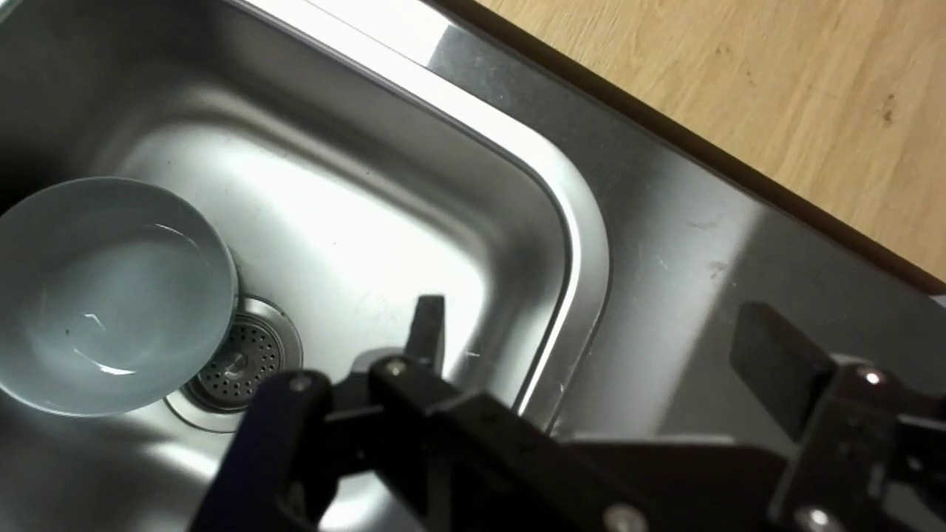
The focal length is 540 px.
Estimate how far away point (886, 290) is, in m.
0.441
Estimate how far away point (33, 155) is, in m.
0.428
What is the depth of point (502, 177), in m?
0.426
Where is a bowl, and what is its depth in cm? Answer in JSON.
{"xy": [111, 295], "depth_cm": 46.9}
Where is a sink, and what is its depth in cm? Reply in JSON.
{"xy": [587, 229], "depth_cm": 39.3}
